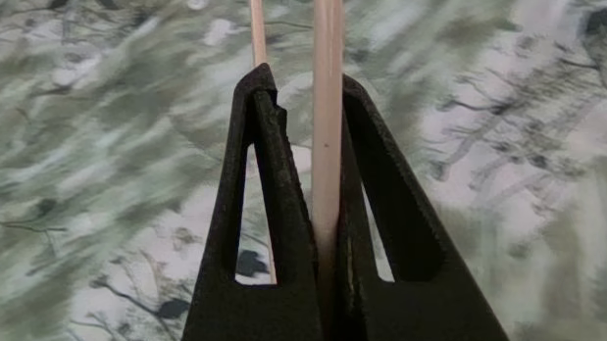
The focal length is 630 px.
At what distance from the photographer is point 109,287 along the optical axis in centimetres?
35.0

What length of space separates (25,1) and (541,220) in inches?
17.29

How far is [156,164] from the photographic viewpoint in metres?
0.375

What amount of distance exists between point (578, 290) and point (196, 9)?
11.63 inches

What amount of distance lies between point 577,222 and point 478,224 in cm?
4.1

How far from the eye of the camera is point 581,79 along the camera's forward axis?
0.296 m

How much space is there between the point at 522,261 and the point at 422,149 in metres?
0.073

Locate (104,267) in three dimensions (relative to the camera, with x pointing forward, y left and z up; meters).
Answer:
(0.354, 0.114, -0.055)

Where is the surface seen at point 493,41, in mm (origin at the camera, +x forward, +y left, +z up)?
(340, -101, 70)

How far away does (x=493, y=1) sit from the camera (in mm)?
349

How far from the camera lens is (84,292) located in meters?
0.352

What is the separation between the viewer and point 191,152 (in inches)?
14.64

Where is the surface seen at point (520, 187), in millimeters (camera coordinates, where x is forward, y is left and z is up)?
(294, -97, -7)

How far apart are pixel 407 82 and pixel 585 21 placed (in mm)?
93

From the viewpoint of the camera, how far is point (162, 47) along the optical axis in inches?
16.52

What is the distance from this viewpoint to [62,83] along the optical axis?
437 mm

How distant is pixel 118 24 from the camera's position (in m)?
0.449

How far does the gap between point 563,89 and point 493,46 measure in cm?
5.2
